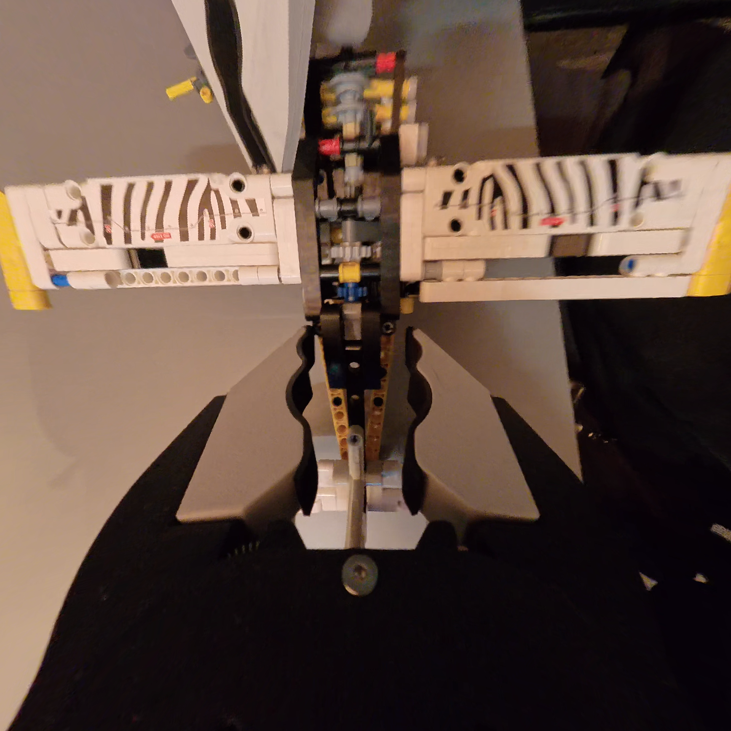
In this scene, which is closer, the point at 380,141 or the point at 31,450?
the point at 380,141

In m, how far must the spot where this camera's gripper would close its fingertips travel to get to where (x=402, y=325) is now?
0.064

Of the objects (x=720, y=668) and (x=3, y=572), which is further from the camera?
(x=3, y=572)

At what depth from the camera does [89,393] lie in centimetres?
22.3

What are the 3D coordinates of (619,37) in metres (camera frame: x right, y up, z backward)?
(0.227, 0.294, -0.275)

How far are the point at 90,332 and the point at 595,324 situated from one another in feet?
1.247

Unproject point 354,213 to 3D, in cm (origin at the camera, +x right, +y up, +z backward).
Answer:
(-0.4, 5.9, -11.9)

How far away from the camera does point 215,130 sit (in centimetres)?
21.6

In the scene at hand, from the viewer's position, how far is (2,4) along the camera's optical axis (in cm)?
22.3

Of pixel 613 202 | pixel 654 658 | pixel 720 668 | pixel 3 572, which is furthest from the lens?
pixel 3 572

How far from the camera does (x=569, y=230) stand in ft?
0.373

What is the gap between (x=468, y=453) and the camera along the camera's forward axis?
0.076 m

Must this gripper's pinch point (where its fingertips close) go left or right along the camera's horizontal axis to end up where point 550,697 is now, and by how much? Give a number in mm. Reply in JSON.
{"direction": "right", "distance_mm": 23}

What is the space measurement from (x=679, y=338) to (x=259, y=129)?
0.258m

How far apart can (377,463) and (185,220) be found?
137mm

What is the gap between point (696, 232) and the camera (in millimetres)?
112

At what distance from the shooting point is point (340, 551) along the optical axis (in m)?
0.053

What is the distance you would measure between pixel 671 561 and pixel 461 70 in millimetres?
415

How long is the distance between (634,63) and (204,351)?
0.436 metres

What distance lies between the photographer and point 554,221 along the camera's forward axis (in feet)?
0.370

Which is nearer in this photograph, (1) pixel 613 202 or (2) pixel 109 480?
(1) pixel 613 202

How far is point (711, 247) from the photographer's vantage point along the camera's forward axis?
0.373 ft

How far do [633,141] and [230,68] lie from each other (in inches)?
11.25

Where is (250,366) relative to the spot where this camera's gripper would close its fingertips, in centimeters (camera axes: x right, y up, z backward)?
(-8.1, -1.5, -6.4)

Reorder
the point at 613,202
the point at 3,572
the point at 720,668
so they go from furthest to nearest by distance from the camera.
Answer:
the point at 3,572 → the point at 720,668 → the point at 613,202

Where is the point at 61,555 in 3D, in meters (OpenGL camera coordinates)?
(-0.223, -0.139, -0.224)

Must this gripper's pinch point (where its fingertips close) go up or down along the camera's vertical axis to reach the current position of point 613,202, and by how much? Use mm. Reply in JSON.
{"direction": "up", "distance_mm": 44}
